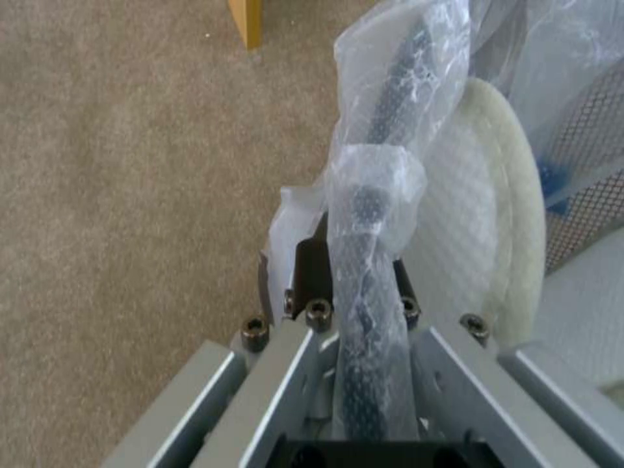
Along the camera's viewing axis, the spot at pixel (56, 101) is 45.1 centimetres out.
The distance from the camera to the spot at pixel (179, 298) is 38.0 centimetres.
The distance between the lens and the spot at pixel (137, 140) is 44.6 centimetres.
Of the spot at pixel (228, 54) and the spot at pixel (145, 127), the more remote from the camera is the spot at pixel (228, 54).
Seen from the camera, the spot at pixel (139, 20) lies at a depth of 52.5 centimetres.
